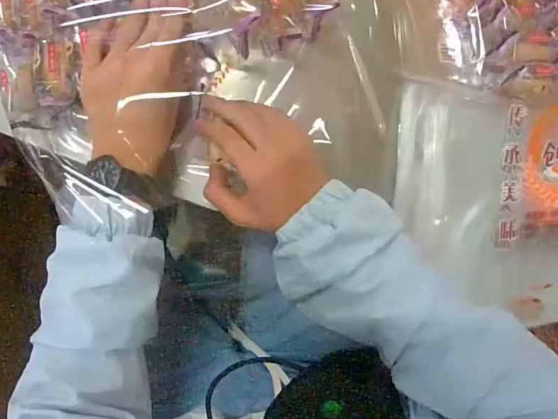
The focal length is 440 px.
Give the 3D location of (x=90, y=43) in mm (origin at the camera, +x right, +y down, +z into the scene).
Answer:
(-163, -138, 333)

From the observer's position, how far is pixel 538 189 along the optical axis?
0.425 m

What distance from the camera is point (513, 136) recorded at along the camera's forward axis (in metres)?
0.411

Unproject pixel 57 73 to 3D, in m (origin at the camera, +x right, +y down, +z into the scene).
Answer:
(-0.201, -0.118, 0.348)

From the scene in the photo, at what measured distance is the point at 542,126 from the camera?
41.1 cm

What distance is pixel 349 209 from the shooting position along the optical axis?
0.384 meters

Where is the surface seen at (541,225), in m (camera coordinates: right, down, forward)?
(0.293, 0.028, 0.430)

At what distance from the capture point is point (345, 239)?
14.71 inches

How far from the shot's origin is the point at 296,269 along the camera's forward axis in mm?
402

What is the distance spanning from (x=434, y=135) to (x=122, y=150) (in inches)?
11.49

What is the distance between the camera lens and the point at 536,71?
14.92 inches

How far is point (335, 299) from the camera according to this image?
399 mm

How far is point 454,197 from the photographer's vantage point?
42.1 cm
